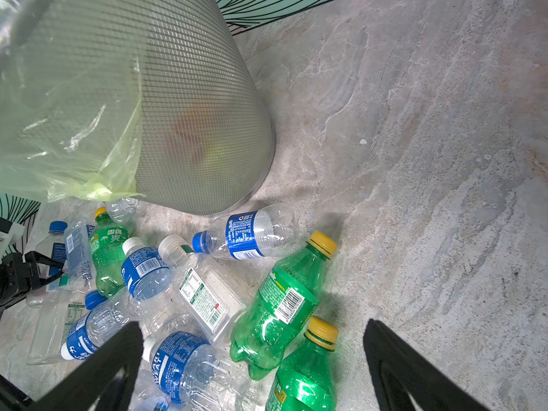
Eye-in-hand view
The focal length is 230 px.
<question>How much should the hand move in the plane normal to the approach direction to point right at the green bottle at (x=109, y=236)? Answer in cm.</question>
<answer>23.9 cm left, then 14.0 cm down.</answer>
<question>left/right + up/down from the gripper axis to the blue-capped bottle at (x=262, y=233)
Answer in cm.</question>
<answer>1.6 cm right, then 6.5 cm down.</answer>
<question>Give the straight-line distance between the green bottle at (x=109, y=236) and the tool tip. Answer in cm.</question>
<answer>38.7 cm.</answer>
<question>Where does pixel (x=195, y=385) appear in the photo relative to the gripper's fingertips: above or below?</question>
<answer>Below.</answer>
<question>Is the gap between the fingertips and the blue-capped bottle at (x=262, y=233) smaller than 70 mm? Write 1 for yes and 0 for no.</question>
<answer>0</answer>
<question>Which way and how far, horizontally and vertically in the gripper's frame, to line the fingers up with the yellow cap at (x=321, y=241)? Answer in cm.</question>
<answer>7.9 cm right, then 6.2 cm down.</answer>
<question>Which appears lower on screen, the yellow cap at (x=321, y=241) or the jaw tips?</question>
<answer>The jaw tips.</answer>
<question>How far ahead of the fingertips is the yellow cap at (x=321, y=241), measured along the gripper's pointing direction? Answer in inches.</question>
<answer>5.6 in.</answer>
